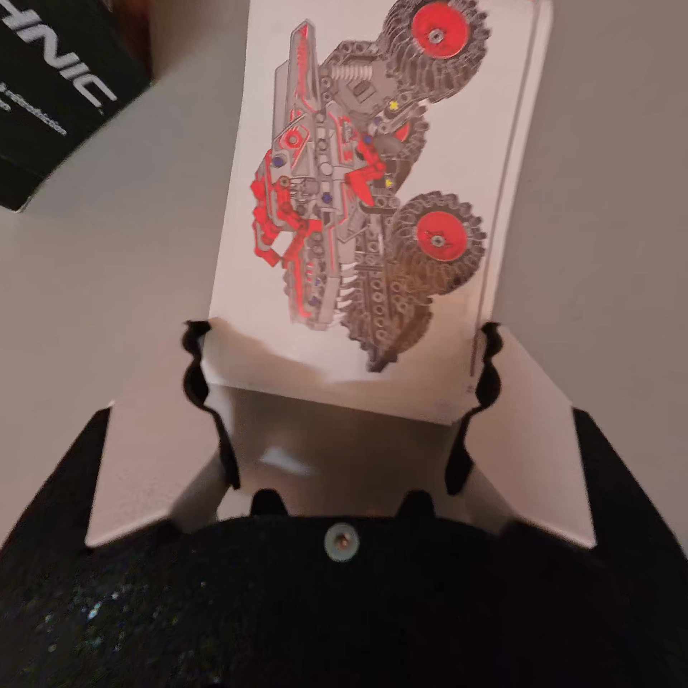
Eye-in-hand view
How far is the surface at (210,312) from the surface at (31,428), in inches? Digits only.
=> 4.2
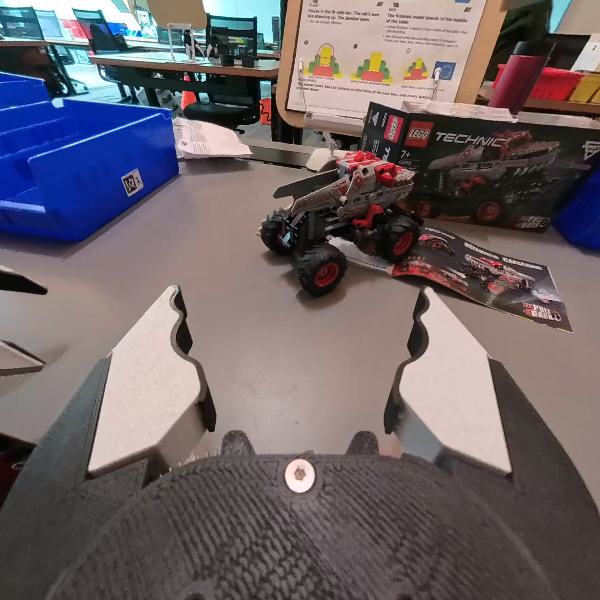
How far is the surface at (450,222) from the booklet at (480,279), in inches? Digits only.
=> 5.8
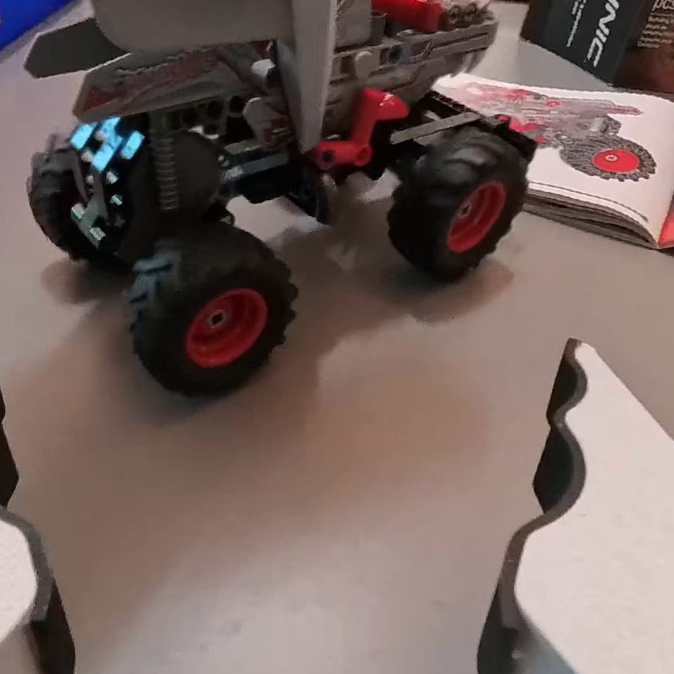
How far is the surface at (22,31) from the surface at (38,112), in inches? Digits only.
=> 5.0
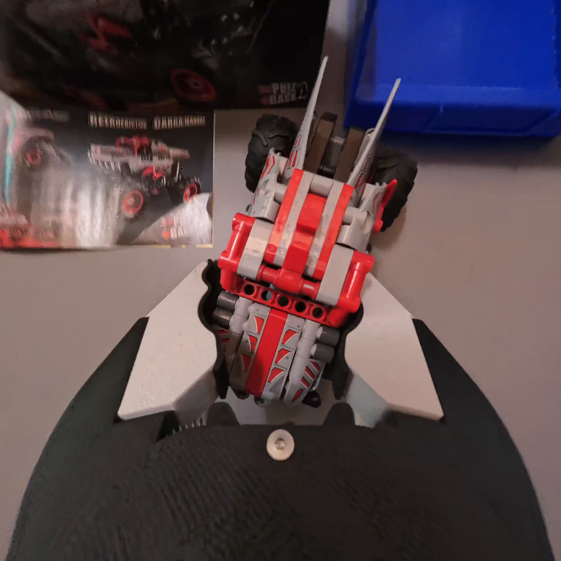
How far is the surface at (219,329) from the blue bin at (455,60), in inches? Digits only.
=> 12.2
